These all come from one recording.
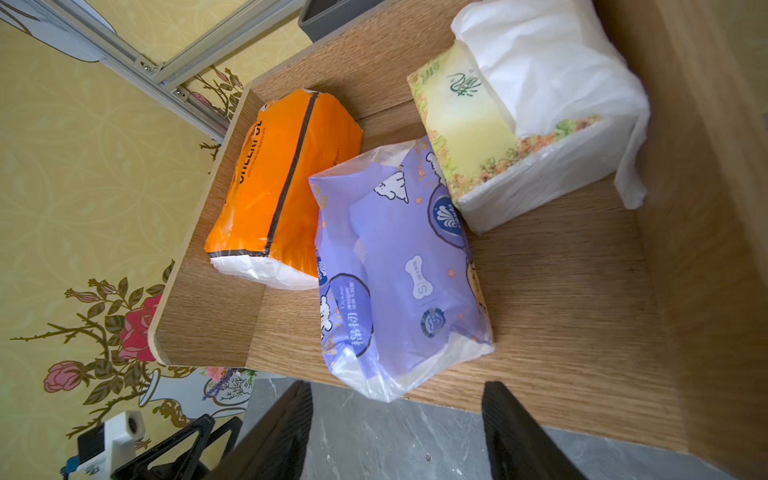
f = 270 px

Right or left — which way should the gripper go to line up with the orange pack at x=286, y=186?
left
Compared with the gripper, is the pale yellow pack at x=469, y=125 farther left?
No.
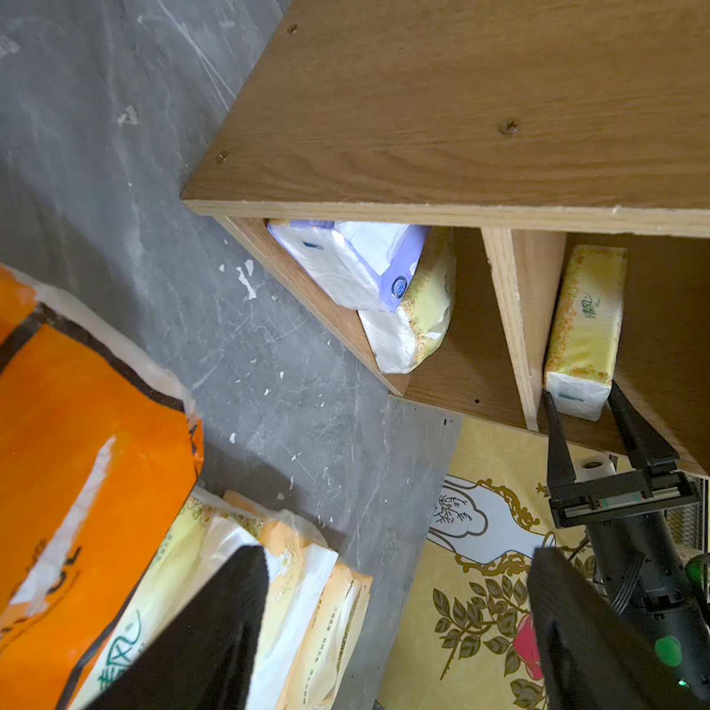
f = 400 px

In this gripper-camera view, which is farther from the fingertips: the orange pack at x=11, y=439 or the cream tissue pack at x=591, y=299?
cream tissue pack
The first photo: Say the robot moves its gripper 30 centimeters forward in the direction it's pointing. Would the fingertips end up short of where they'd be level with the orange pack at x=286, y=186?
No.
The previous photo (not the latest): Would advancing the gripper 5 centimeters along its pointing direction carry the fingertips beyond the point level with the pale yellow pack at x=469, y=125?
No.
